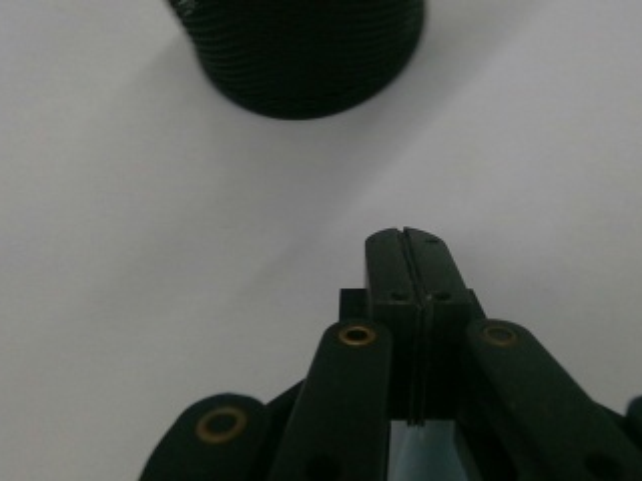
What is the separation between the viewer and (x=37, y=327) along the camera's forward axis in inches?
5.47

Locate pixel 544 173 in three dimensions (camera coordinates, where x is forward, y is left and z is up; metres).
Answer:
(0.125, -0.067, 0.020)

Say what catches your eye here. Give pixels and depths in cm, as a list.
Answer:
- cup (301, 61): 12.2 cm

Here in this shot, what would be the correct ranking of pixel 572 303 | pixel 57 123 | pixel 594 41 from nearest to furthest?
pixel 572 303 < pixel 594 41 < pixel 57 123

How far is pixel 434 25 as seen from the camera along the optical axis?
0.481 ft

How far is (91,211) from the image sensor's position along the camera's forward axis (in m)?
0.148

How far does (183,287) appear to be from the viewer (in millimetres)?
135

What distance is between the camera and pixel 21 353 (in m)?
0.137

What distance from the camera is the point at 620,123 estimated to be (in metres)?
0.125

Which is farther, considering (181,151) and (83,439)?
(181,151)

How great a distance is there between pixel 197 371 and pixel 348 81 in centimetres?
9.6

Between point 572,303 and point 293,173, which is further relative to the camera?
point 293,173

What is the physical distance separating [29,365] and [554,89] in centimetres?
18.2

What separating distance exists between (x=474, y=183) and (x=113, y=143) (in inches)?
4.75

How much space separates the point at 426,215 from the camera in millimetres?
128

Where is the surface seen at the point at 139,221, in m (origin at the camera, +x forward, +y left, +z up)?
(0.144, 0.057, 0.006)

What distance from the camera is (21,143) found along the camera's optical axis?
161mm

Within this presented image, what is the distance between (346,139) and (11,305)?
117mm
